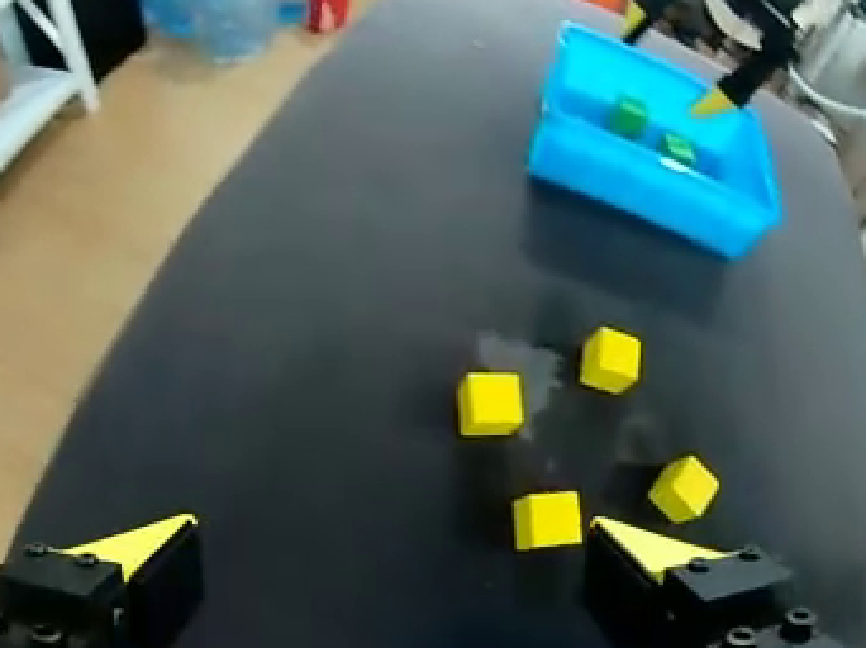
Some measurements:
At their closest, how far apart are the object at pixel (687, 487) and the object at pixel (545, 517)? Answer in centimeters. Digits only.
6.7
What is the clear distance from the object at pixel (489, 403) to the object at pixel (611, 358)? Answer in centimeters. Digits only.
5.7
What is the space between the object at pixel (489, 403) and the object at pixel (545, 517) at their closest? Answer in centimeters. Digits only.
4.0
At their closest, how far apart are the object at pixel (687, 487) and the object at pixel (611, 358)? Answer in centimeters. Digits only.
5.8
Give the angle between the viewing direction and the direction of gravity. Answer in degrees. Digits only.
30
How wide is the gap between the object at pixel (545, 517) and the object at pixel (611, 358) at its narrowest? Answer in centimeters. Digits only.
8.2
